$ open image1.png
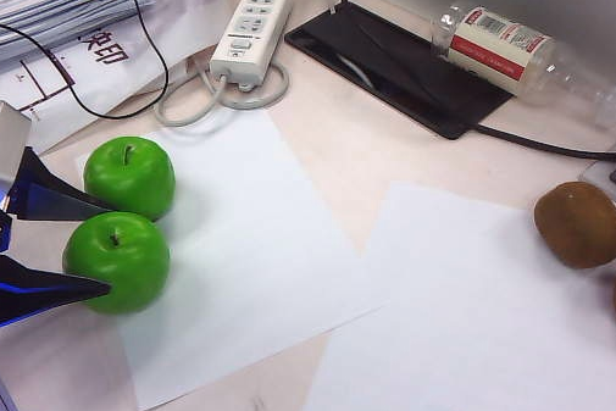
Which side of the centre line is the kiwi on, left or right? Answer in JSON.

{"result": "right"}

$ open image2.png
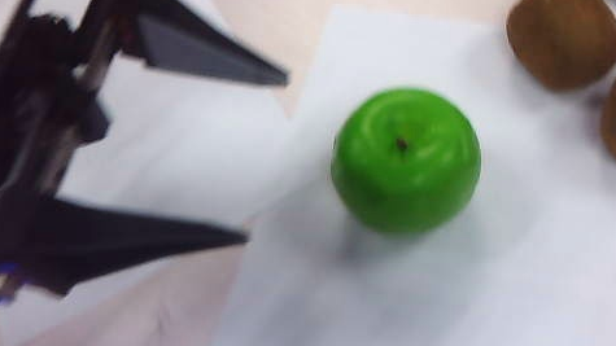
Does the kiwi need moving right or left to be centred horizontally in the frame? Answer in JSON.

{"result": "left"}

